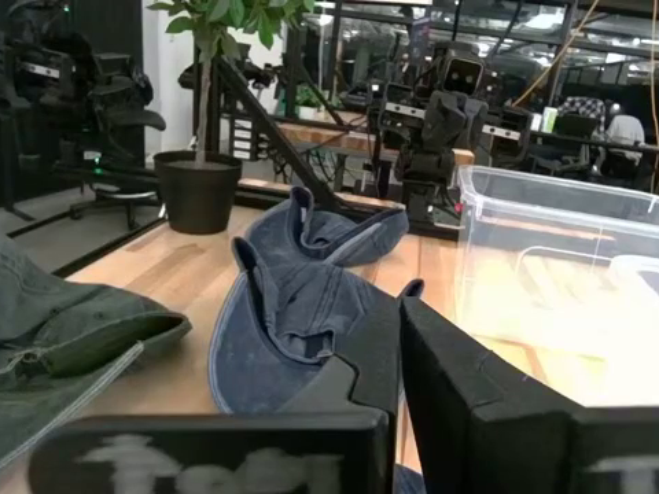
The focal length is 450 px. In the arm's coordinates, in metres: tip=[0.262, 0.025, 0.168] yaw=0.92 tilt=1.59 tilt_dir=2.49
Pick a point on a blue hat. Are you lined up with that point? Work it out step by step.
Blue hat: at (294, 298)
Spot straight below the gripper: below the picture
Error right in the picture ≈ -0.069 m
Error up in the picture ≈ 0.336 m
Picture right, in the arm's axes = (cos(yaw), sin(yaw)) = (cos(0.92), sin(0.92)) = (0.606, 0.796)
Picture up, in the arm's axes = (-sin(yaw), cos(yaw)) = (-0.796, 0.606)
Move = error right · picture right + error up · picture up = -0.069 · (0.606, 0.796) + 0.336 · (-0.796, 0.606) = (-0.309, 0.149) m
New position = tip + move = (0.262, 0.025) + (-0.309, 0.149) = (-0.047, 0.174) m
Distance to move = √((-0.309)² + 0.149²) = 0.343 m
Lined up (within 0.02 m)? 0.343 ≥ 0.02, so no
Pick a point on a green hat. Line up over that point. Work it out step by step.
Green hat: at (24, 343)
Spot straight below the gripper: below the picture
Error right in the picture ≈ -0.258 m
Error up in the picture ≈ 0.201 m
Picture right, in the arm's axes = (cos(yaw), sin(yaw)) = (cos(0.92), sin(0.92)) = (0.606, 0.796)
Picture up, in the arm's axes = (-sin(yaw), cos(yaw)) = (-0.796, 0.606)
Move = error right · picture right + error up · picture up = -0.258 · (0.606, 0.796) + 0.201 · (-0.796, 0.606) = (-0.316, -0.084) m
New position = tip + move = (0.262, 0.025) + (-0.316, -0.084) = (-0.054, -0.059) m
Distance to move = √((-0.316)² + (-0.084)²) = 0.327 m
Lined up before moving (within 0.02 m)? 0.327 ≥ 0.02, so no
